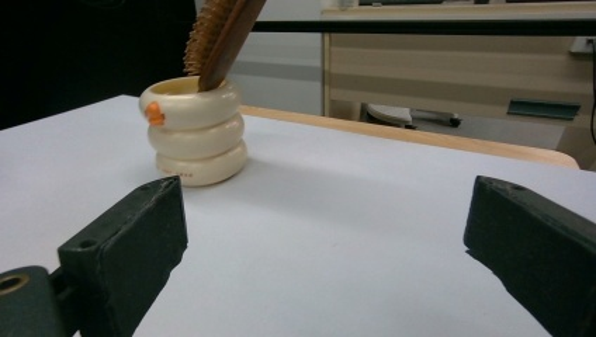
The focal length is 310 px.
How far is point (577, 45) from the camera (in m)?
1.01
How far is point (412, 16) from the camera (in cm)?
118.6
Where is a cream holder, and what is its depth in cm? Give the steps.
Pixel: (196, 120)
Opposite edges: (149, 137), (244, 124)
Span in pixels = sqrt((244 - 149)^2 + (137 - 124)^2) = 96 px
Physical span: about 9.7 cm
Distance = focal length * physical span / span in pixels = 310 * 9.7 / 96 = 31.3 cm
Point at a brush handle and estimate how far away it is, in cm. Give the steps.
Pixel: (241, 21)
Opposite edges: (217, 37), (239, 49)
Span in pixels = sqrt((239 - 217)^2 + (49 - 37)^2) = 25 px
Physical span: about 2.2 cm
Distance = focal length * physical span / span in pixels = 310 * 2.2 / 25 = 27.3 cm
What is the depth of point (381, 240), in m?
0.25
